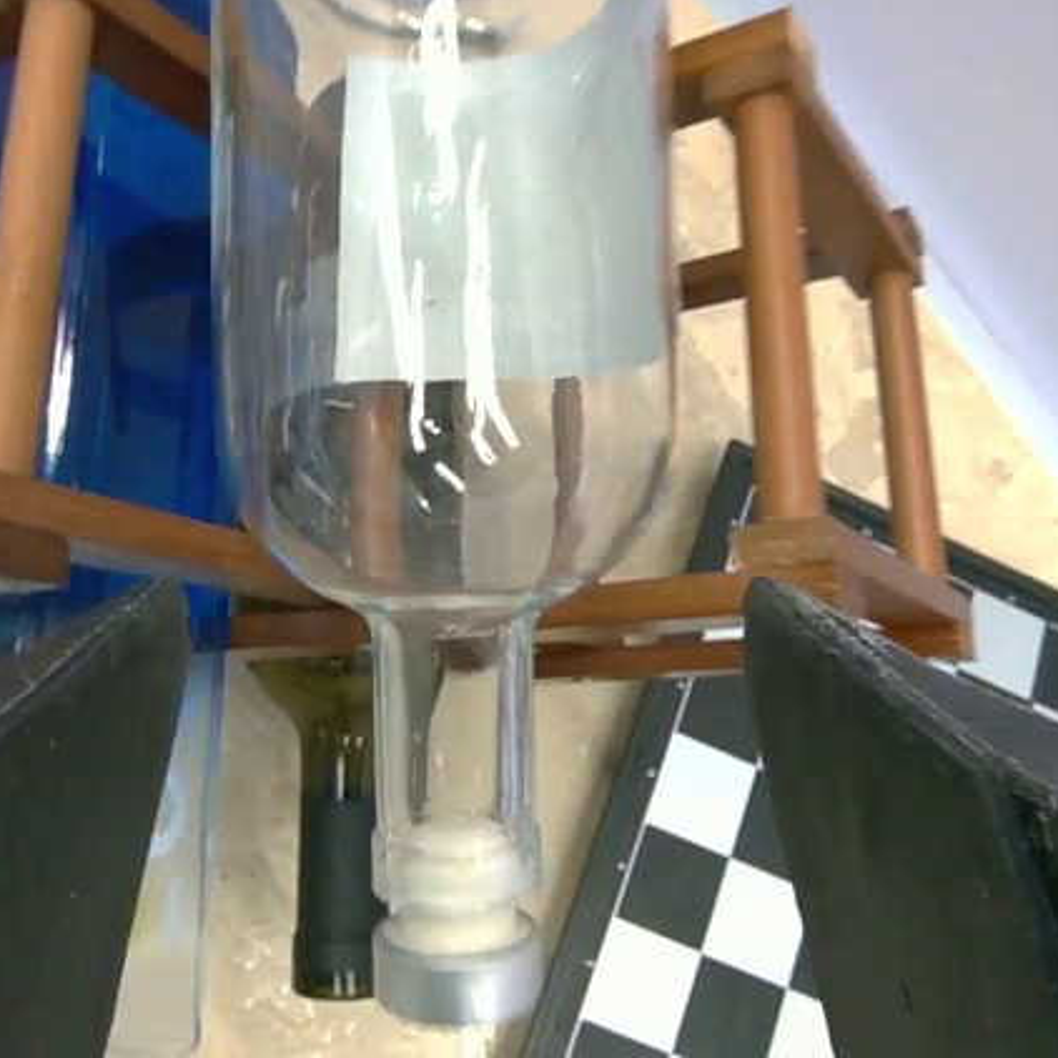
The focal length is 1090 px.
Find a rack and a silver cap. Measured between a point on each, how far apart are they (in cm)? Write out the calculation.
Rack: at (41, 3), depth ~ 20.6 cm
Silver cap: at (439, 989), depth ~ 20.3 cm
Gap in the image plane ~ 20.1 cm
Depth gap = 20.6 - 20.3 = 0.3 cm
Total distance = sqrt(gap in the image plane**2 + depth gap**2) = sqrt(20.1**2 + 0.3**2) = 20.1 cm
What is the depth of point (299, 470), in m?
0.199
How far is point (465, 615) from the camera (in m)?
0.200
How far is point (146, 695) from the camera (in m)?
0.126
